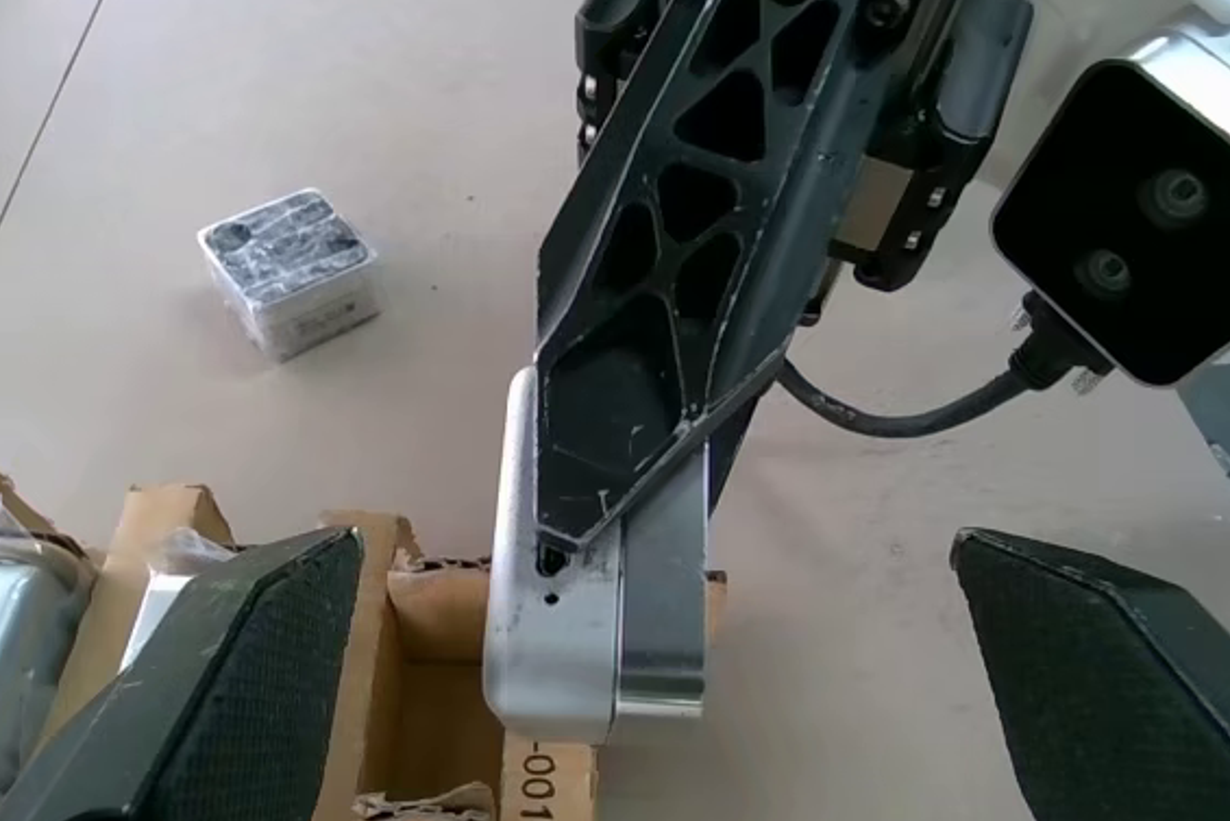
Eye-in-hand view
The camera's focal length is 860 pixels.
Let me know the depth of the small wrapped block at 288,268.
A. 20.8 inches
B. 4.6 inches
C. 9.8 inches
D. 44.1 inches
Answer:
C
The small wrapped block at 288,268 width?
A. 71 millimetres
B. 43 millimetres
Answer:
B
